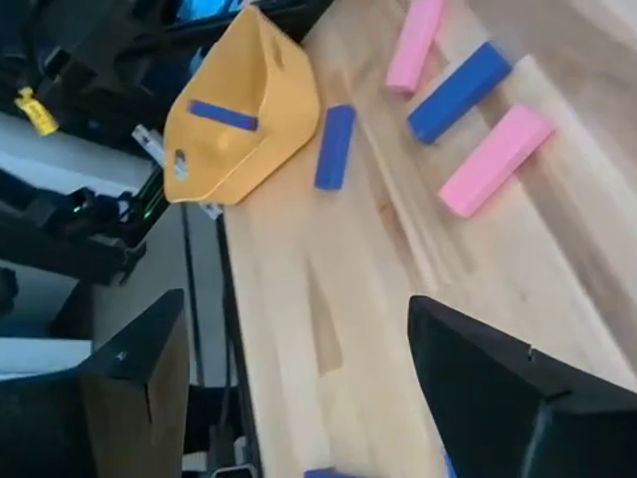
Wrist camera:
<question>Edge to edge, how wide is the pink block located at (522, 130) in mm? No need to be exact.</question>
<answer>27 mm</answer>
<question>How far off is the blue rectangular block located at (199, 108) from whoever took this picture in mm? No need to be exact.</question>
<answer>505 mm</answer>
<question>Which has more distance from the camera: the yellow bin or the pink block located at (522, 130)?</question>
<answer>The yellow bin</answer>
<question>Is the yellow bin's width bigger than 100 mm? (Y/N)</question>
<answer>Y</answer>
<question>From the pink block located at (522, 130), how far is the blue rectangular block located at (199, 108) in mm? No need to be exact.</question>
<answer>358 mm</answer>
